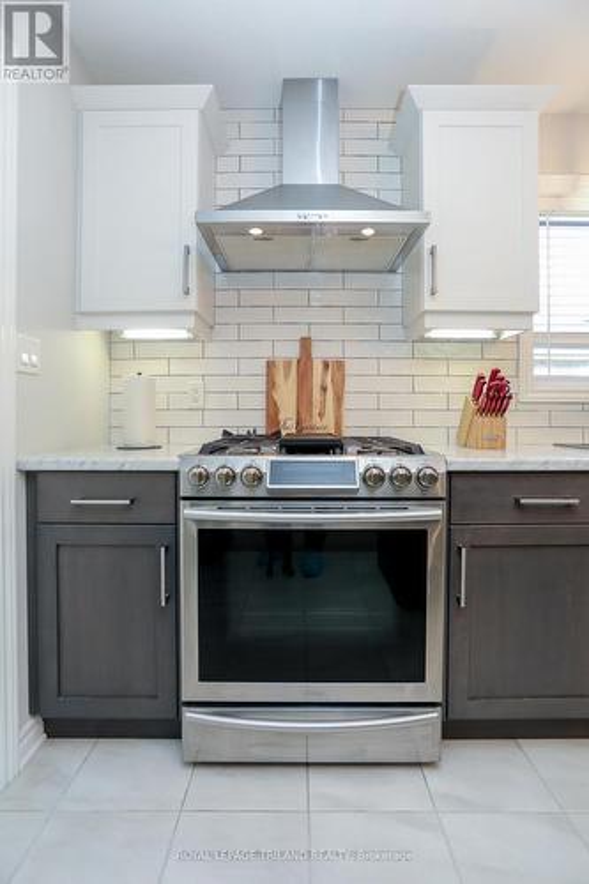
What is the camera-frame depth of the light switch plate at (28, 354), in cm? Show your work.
Edge pixels: (28, 335), (28, 374)
Physical size across the line of sight ≈ 12.3 cm
Apparent size = 374 - 335 = 39 px
Focal length ≈ 630 px
Distance = focal length · physical size / apparent size = 630 · 12.3 / 39 = 198.7 cm
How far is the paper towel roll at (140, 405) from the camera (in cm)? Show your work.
Edge pixels: (137, 372), (138, 447)
Physical size across the line of sight ≈ 29.9 cm
Apparent size = √((138 - 137)² + (447 - 372)²) = 75 px
Distance = focal length · physical size / apparent size = 630 · 29.9 / 75 = 251.2 cm
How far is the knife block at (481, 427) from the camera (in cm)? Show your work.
Edge pixels: (468, 396), (468, 449)
Physical size across the line of sight ≈ 21.1 cm
Apparent size = 449 - 396 = 53 px
Distance = focal length · physical size / apparent size = 630 · 21.1 / 53 = 250.8 cm
